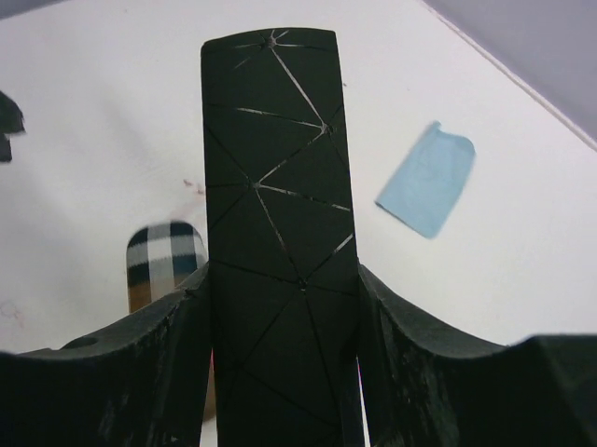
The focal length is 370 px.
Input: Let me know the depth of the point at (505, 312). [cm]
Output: 34.1
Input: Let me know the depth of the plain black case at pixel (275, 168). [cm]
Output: 12.5
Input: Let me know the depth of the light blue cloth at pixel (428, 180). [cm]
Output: 39.0
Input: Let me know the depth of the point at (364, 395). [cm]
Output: 11.9
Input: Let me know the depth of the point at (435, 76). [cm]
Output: 46.3
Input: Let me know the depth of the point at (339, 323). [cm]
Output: 11.7
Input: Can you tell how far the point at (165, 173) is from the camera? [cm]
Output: 35.4
